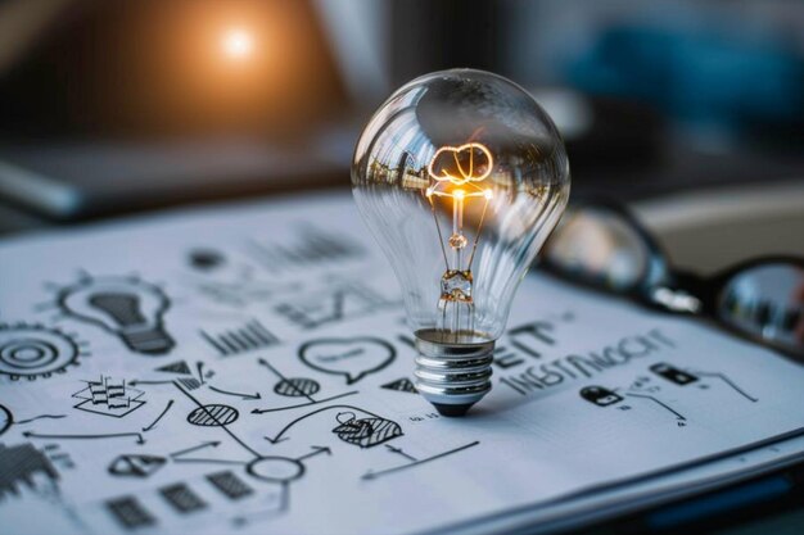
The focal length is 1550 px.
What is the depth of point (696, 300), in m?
0.567
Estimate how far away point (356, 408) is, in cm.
48.3
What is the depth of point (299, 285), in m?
0.607
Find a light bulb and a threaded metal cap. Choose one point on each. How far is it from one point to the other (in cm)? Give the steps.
Light bulb: pixel (460, 216), depth ≈ 49.8 cm
Threaded metal cap: pixel (454, 370), depth ≈ 46.6 cm
Gap in the image plane ≈ 4.8 cm
Depth gap = 49.8 - 46.6 = 3.2 cm
Total distance = sqrt(gap in the image plane^2 + depth gap^2) = sqrt(4.8^2 + 3.2^2) = 5.8 cm
